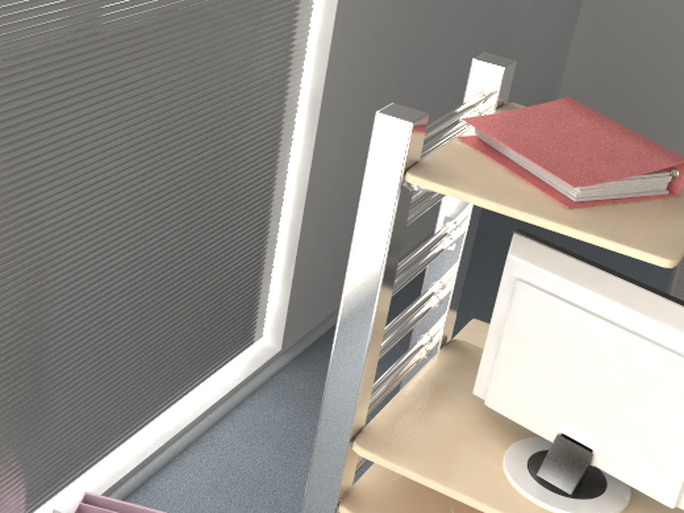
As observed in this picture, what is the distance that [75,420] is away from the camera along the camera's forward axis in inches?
126

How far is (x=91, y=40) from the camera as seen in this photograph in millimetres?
2666

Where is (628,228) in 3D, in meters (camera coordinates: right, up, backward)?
(0.47, 0.05, -2.00)

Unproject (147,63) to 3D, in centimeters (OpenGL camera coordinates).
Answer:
(-49, 49, -292)

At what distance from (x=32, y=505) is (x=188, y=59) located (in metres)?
1.29

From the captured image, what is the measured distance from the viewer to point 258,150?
12.0 feet

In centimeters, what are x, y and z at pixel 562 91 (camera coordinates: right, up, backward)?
(122, 92, -667)

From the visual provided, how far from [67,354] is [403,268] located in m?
1.11

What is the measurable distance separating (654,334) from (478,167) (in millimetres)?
434

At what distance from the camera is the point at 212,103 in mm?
3287

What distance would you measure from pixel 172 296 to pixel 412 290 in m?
1.65

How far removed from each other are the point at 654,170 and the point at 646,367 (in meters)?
0.36

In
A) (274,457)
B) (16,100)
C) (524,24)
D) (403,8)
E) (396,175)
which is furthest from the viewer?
(524,24)

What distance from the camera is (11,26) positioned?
7.86 feet

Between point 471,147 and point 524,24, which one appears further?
point 524,24

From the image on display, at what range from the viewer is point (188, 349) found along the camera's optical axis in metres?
3.69

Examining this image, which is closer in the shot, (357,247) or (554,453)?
(357,247)

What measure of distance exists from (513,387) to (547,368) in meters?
0.09

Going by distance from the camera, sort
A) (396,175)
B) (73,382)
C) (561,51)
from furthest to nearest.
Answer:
(561,51) → (73,382) → (396,175)

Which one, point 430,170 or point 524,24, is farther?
point 524,24

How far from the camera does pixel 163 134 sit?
3.11 m

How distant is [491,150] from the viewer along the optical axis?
87.6 inches

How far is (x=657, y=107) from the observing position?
6468 mm
